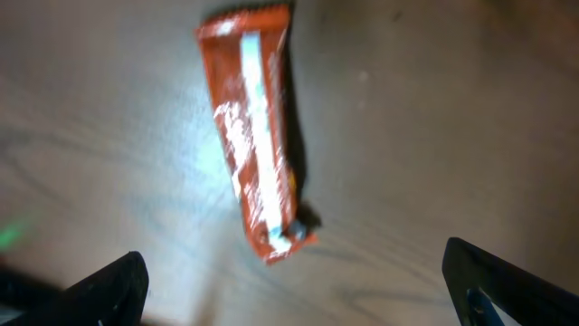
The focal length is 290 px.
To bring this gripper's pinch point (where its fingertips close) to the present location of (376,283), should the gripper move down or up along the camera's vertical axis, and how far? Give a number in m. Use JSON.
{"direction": "down", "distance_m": 0.070}

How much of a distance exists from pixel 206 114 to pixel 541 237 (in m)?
0.252

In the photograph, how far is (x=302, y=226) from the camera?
209mm

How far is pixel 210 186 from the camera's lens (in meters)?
0.219

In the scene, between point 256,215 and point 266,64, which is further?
point 256,215

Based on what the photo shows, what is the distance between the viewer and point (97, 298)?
2.78 inches

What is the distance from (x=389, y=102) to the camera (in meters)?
0.175

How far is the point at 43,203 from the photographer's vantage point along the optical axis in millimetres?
244

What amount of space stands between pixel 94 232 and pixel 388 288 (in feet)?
0.857

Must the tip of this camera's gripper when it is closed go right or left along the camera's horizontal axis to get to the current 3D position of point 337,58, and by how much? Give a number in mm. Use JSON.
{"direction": "right", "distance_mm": 29}

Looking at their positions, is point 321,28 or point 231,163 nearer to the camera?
point 321,28

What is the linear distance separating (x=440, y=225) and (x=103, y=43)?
0.836ft

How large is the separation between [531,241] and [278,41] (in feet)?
0.750

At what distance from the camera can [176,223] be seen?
241mm

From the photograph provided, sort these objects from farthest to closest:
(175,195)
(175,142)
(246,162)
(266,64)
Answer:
(175,195) → (175,142) → (246,162) → (266,64)

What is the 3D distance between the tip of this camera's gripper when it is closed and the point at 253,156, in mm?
90

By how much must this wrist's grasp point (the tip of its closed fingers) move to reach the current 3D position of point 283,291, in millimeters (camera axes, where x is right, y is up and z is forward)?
(-3, -83, 173)

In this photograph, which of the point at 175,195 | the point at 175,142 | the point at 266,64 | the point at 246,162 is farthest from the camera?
the point at 175,195

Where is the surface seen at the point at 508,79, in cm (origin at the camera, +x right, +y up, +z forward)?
(12.4, 4.6, 16.2)

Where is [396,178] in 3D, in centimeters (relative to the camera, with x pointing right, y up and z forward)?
(7.5, -1.2, 19.9)

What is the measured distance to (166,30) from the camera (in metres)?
0.168

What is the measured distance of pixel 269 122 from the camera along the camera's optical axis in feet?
0.538

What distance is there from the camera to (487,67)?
16.0 centimetres

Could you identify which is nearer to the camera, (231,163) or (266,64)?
(266,64)

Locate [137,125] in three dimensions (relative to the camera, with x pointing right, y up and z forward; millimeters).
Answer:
(-102, 25, 200)

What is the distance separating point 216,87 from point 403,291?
0.226 meters

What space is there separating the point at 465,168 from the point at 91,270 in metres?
0.335
